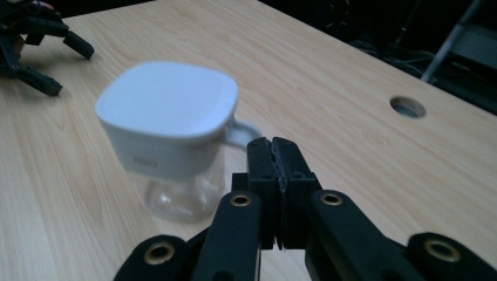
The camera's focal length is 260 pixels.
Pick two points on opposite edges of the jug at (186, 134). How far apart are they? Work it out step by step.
Actual size: about 8.6 cm
Edge pixels: (123, 166), (235, 110)
Size in the image = sqrt((235 - 123)^2 + (166 - 110)^2) = 125 px
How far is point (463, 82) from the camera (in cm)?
153.9
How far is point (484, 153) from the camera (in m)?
0.306
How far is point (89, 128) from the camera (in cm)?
30.2
